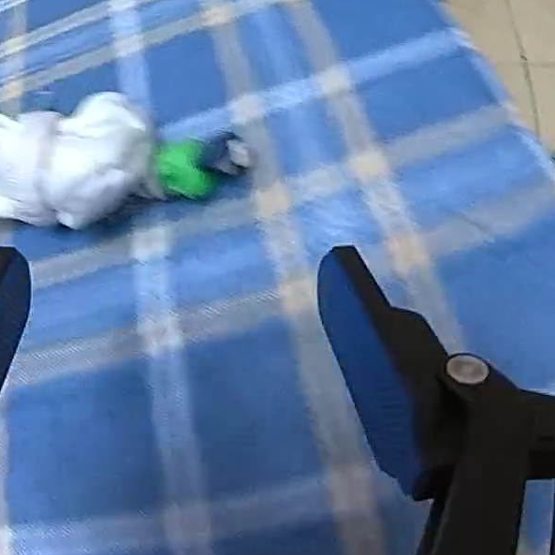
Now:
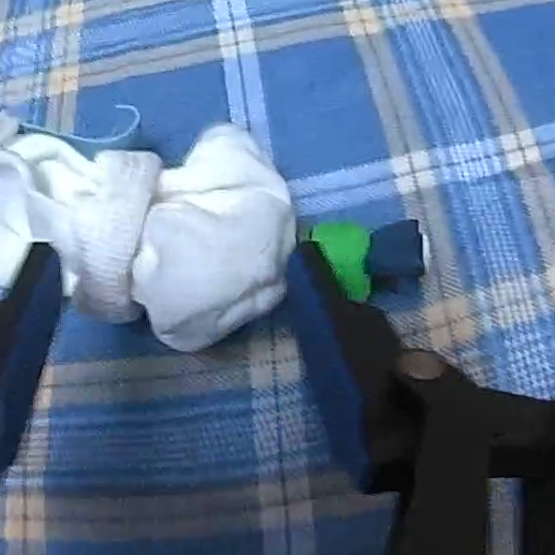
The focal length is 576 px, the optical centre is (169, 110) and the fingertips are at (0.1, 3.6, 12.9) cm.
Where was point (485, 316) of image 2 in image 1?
[300, 194]
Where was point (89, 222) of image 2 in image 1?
[13, 153]
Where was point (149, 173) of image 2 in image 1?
[49, 121]
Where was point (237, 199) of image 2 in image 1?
[105, 131]
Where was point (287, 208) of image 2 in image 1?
[144, 134]
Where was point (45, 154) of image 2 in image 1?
out of view
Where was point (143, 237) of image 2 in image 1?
[43, 156]
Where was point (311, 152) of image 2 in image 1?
[174, 106]
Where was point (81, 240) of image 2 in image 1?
[7, 164]
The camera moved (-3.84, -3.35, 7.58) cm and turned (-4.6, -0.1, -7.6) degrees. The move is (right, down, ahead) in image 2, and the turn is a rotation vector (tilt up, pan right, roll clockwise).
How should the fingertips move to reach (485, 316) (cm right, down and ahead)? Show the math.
In image 1: (300, 194)
Lens distortion: too large to triangulate
Estimated depth ≈ 12.6 cm
Right of the camera ≈ 8.2 cm
Down from the camera ≈ 5.3 cm
From the fingertips = (right, down, depth) − fingertips = (8.2, 5.3, 12.6) − (0.1, 3.6, 12.9) = (8.1, 1.7, -0.3) cm
If I closed now, would that point be between the fingertips? no
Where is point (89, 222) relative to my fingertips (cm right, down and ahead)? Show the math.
In image 1: (13, 153)
Lens distortion: small
Without the rotation = (13, 153) rotated by (4.6, 0.1, 7.6) degrees = (13, 86)
Parallax in y = 86 − 222 = -136 px
Pixels from centre = 86 − 110 = -24 px
Depth = (focal length × move down − pixels from centre × move ahead) ÷ parallax = (576 × (-3.35) − (-24) × 7.58) ÷ (-136) = (-1929.6 − (-181.92)) ÷ (-136) = -1747.68 ÷ (-136) = 12.9 cm
Right of the camera = (x − centre x) × depth ÷ focal length = (89 − 169) × 12.9 ÷ 576 = -1.8 cm
Down from the camera = (y − centre y) × depth ÷ focal length = (222 − 110) × 12.9 ÷ 576 = 2.5 cm
From the fingertips = (right, down, depth) − fingertips = (-1.8, 2.5, 12.9) − (0.1, 3.6, 12.9) = (-1.9, -1.1, 0.0) cm
If I closed now, would that point be between the fingertips? maybe
